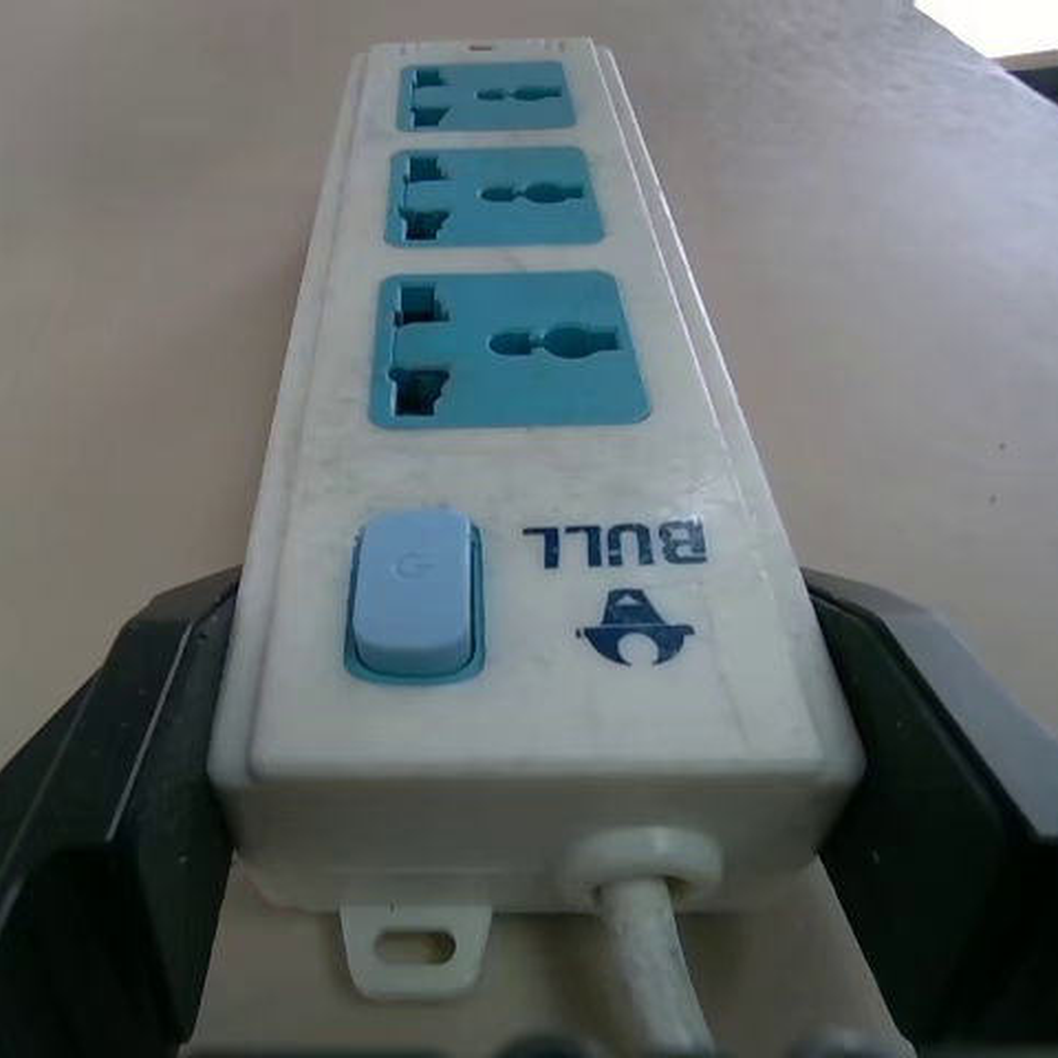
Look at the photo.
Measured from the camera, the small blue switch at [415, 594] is 3 inches away.
